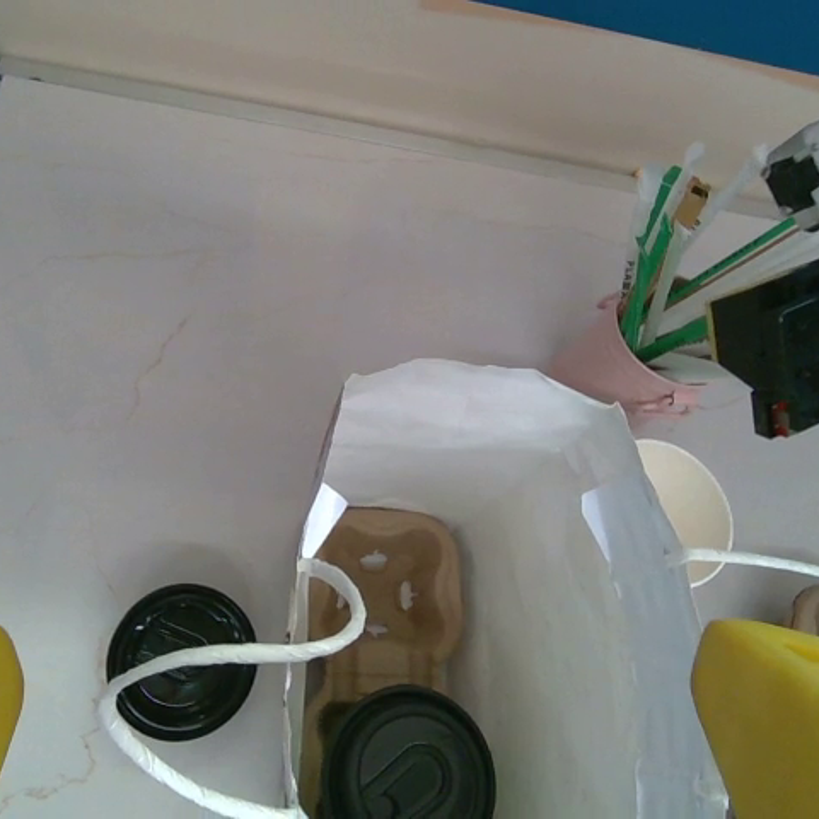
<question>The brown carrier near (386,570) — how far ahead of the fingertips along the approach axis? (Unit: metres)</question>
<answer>0.32</answer>
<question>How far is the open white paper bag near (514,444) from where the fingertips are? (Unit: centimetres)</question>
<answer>23</answer>
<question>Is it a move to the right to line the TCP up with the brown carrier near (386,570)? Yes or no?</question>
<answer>Yes</answer>
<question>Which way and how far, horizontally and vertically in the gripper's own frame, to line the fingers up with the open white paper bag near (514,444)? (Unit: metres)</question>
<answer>right 0.07, then down 0.07</answer>
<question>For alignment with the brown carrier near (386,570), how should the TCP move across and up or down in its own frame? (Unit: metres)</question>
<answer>right 0.03, then down 0.24</answer>
